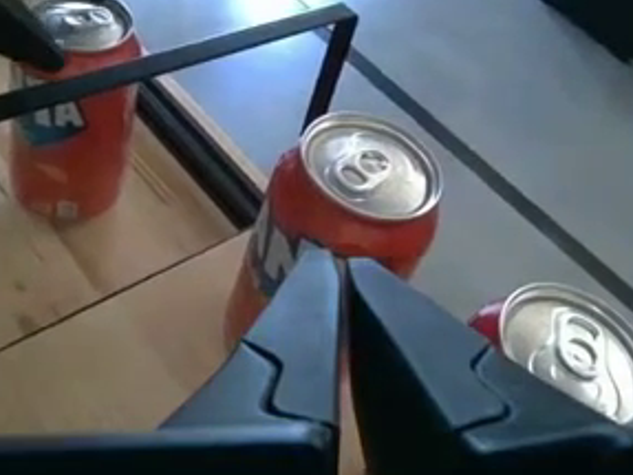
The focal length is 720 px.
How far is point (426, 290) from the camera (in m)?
1.635
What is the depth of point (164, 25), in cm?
213.1
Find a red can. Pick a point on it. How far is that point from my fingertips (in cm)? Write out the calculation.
Where the fingertips would meet: at (358, 283), depth ≈ 10.9 cm
Red can: at (356, 180), depth ≈ 25.4 cm
Forward = object depth - fingertip depth = 25.4 - 10.9 = 14.5 cm
Right of the fingertips ≈ 1.3 cm
Down from the fingertips ≈ -1.2 cm
Total distance = √(forward² + right² + down²) = √(14.5² + 1.3² + (-1.2)²) = 14.6 cm
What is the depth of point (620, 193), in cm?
210.9
